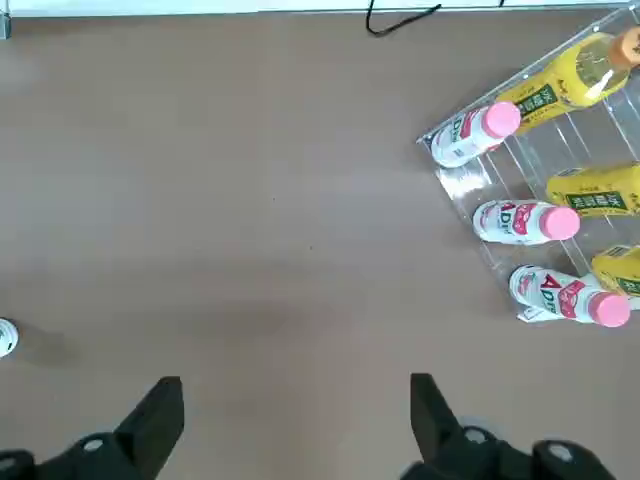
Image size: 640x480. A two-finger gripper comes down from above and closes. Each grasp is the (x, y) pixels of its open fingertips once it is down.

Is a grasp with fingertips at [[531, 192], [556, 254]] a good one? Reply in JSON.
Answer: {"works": true}

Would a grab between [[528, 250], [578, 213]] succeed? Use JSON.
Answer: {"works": true}

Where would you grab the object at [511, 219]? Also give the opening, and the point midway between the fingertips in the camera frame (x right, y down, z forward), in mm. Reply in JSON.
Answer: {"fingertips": [[539, 249], [542, 196]], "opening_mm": 65, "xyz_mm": [269, -23, 471]}

